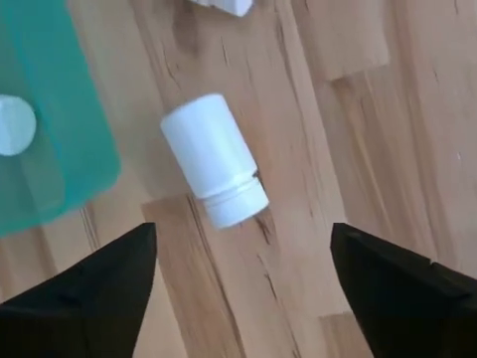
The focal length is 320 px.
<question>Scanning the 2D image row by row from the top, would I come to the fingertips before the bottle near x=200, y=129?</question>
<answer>no</answer>
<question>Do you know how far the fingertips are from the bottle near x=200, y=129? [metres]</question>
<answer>0.079 metres</answer>
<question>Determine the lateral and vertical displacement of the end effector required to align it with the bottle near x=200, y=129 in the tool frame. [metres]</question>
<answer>left: 0.020 metres and up: 0.020 metres</answer>
